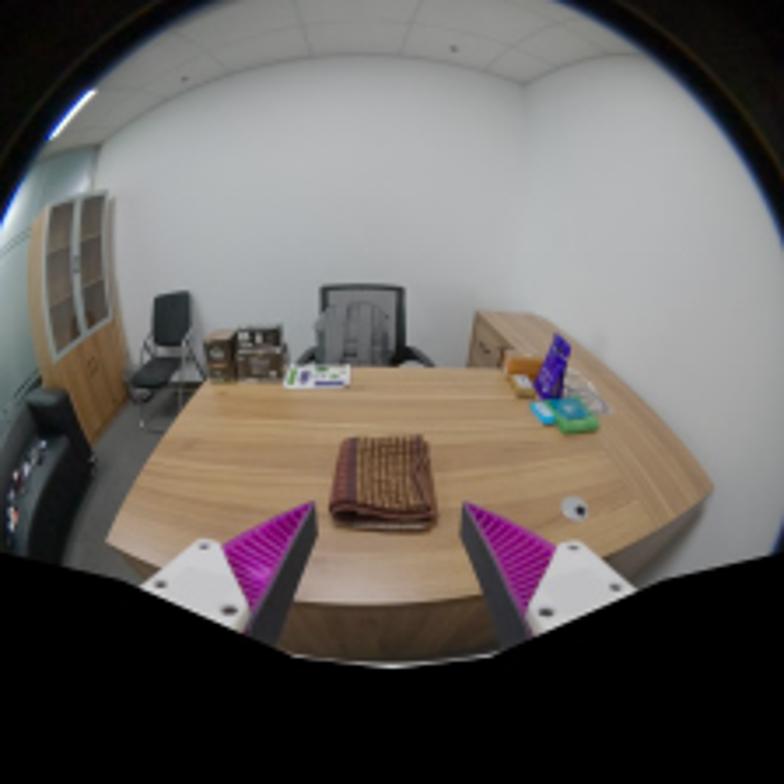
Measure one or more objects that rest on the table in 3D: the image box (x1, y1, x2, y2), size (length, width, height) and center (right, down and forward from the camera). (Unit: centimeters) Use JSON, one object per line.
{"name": "folded brown striped cloth", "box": [329, 434, 438, 528], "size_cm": [17.5, 17.1, 5.1], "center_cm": [-1.4, 16.1, 53.6]}

